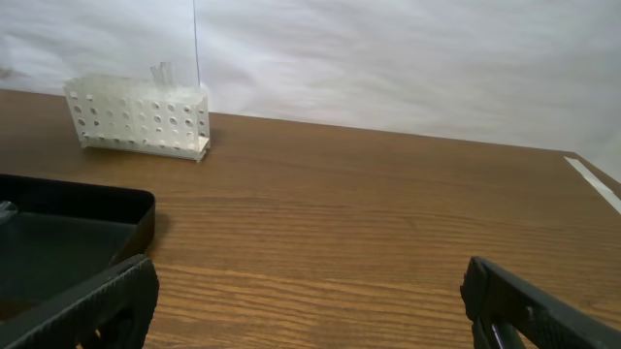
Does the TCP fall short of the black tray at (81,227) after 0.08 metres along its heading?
Yes
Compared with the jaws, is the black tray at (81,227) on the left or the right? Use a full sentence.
The black tray at (81,227) is positioned to the gripper's left.
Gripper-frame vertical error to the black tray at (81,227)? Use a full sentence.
The up/down offset of the black tray at (81,227) from the tool axis, in the end effector's frame, is 0.130 metres down.
